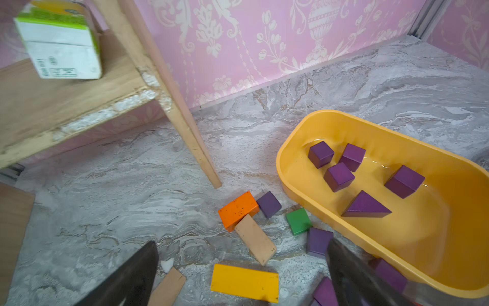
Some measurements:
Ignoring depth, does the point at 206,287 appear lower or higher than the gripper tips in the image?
lower
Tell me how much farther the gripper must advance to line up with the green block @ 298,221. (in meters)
0.123 m
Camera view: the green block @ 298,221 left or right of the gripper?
right
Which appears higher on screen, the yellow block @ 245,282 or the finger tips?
the finger tips
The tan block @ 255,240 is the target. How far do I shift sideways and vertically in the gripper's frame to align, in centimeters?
right by 1.8 cm, then down by 12.6 cm
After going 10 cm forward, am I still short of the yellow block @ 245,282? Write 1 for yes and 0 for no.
0
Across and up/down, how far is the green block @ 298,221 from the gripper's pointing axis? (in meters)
right by 0.084 m, then down by 0.118 m
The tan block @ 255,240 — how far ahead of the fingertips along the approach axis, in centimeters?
9.9 cm
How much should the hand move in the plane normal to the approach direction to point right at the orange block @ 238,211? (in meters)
left by 0.006 m, then down by 0.111 m
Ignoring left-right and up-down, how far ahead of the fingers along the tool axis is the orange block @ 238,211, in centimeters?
13.6 cm
